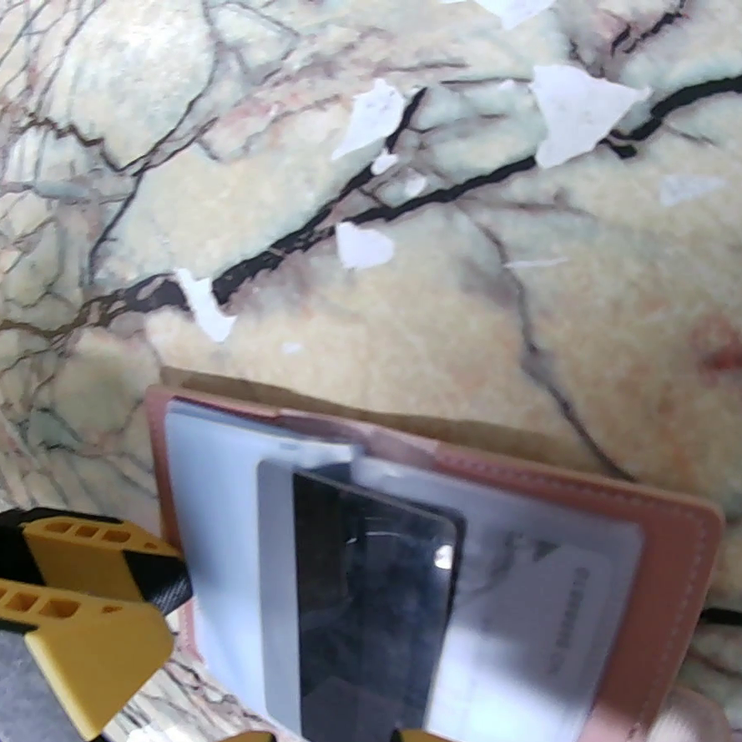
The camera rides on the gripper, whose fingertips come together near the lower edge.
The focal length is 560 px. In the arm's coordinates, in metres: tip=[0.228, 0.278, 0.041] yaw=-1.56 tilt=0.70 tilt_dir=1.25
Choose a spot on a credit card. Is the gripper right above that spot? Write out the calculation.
Credit card: at (366, 609)
Where the gripper would land: (435, 635)
Gap right in the image ≈ -0.018 m
Gap up in the image ≈ 0.000 m
Image right, in the arm's axes = (cos(yaw), sin(yaw)) = (cos(-1.56), sin(-1.56)) = (0.011, -1.000)
Image up, in the arm's axes = (-sin(yaw), cos(yaw)) = (1.000, 0.011)
Move = gap right × image right + gap up × image up = -0.018 × (0.011, -1.000) + 0.000 × (1.000, 0.011) = (0.000, 0.018) m
New position = tip + move = (0.228, 0.278) + (0.000, 0.018) = (0.228, 0.296) m
Distance to move = √(0.000² + 0.018²) = 0.018 m
Lined up (within 0.02 m)? 0.018 < 0.02, so yes
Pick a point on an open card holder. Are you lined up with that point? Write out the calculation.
Open card holder: at (663, 584)
Where the gripper would land: (435, 635)
Gap right in the image ≈ 0.043 m
Gap up in the image ≈ 0.024 m
Image right, in the arm's axes = (cos(yaw), sin(yaw)) = (cos(-1.56), sin(-1.56)) = (0.011, -1.000)
Image up, in the arm's axes = (-sin(yaw), cos(yaw)) = (1.000, 0.011)
Move = gap right × image right + gap up × image up = 0.043 × (0.011, -1.000) + 0.024 × (1.000, 0.011) = (0.024, -0.043) m
New position = tip + move = (0.228, 0.278) + (0.024, -0.043) = (0.252, 0.235) m
Distance to move = √(0.024² + (-0.043)²) = 0.049 m
Lined up (within 0.02 m)? 0.049 ≥ 0.02, so no
